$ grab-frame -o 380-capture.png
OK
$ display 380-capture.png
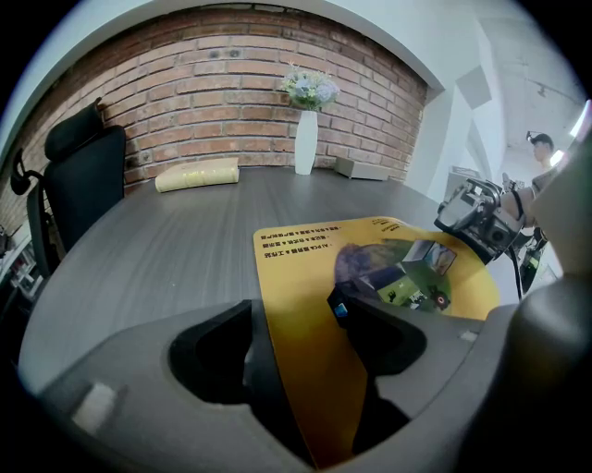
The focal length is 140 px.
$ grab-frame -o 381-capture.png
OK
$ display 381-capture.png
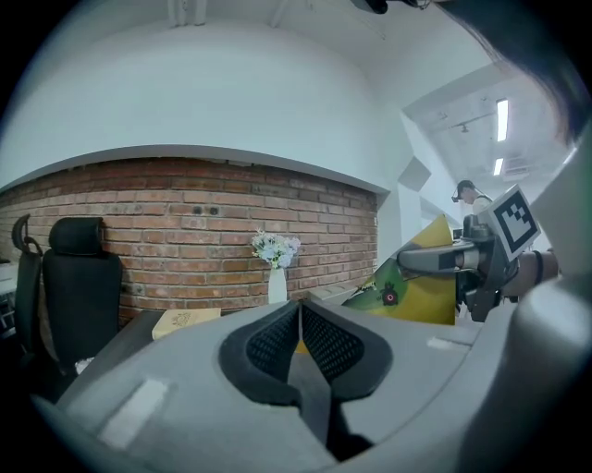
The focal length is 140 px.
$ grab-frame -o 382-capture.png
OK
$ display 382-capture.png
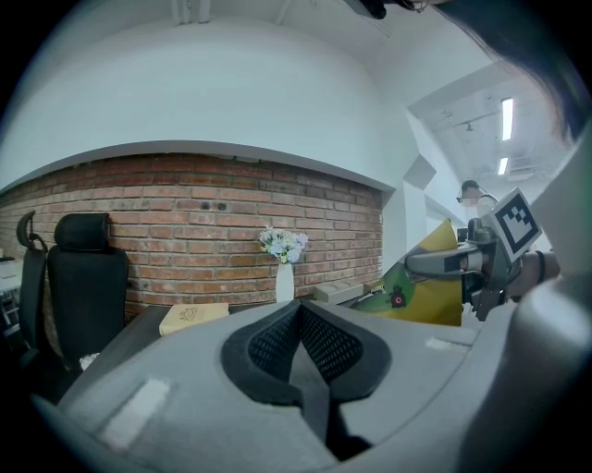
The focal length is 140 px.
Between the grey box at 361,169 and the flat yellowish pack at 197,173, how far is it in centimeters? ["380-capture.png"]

Approx. 55.7 cm.

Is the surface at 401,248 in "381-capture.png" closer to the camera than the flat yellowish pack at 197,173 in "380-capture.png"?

Yes.

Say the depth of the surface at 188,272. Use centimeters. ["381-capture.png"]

Approx. 48.7 cm.

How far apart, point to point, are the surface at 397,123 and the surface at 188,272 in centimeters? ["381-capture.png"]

Approx. 154.9 cm.

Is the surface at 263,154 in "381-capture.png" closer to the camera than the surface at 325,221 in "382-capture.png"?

Yes.

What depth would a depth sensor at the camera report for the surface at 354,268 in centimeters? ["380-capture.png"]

Approx. 14.8 cm.

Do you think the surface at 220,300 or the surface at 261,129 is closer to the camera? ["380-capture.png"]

The surface at 220,300.

